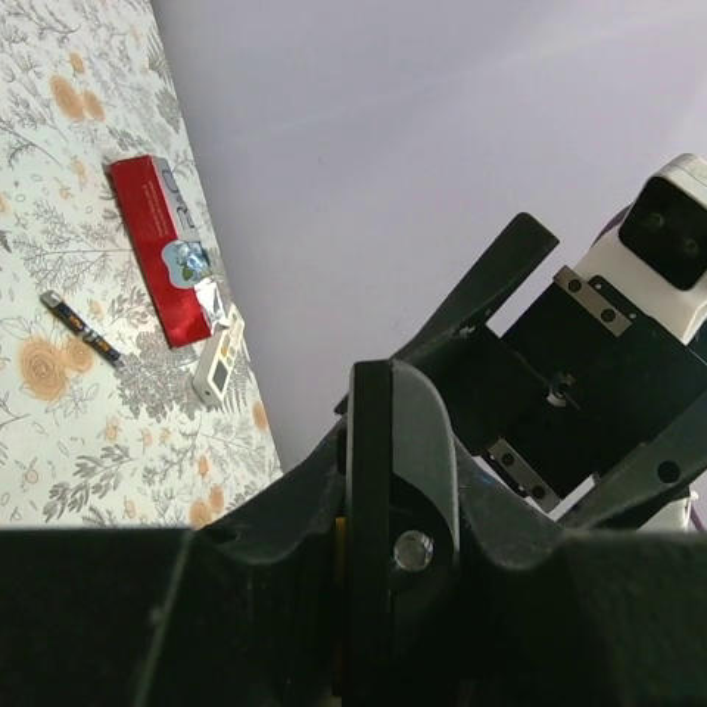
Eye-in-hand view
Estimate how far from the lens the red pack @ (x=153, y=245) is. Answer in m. 0.555 meters.
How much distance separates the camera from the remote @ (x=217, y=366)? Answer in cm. 62.8 centimeters.
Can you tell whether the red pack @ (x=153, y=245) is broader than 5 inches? No.
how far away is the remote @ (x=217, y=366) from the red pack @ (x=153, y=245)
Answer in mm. 144 millimeters.
